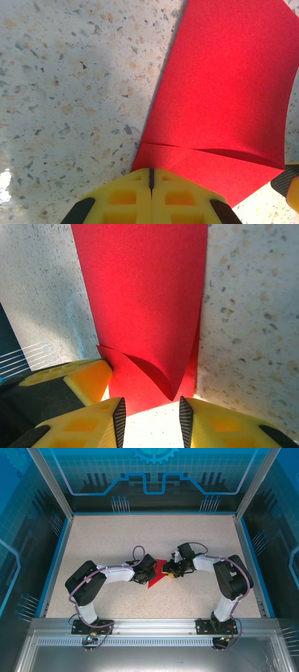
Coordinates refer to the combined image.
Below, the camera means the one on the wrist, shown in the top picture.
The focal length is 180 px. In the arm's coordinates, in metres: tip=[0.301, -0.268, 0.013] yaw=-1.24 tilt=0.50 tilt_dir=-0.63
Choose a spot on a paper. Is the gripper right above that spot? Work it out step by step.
Paper: pixel (224, 84)
Where the gripper would land: (150, 176)
Error right in the image ≈ 0.044 m
Error up in the image ≈ 0.046 m
Image right, in the arm's axes = (cos(yaw), sin(yaw)) = (cos(-1.24), sin(-1.24)) = (0.325, -0.946)
Image up, in the arm's axes = (-sin(yaw), cos(yaw)) = (0.946, 0.325)
Move = error right × image right + error up × image up = 0.044 × (0.325, -0.946) + 0.046 × (0.946, 0.325) = (0.058, -0.027) m
Target = tip + move = (0.301, -0.268) + (0.058, -0.027) = (0.359, -0.295) m
Length of the move = √(0.058² + (-0.027)²) = 0.064 m
Lined up (within 0.02 m)? 0.064 ≥ 0.02, so no
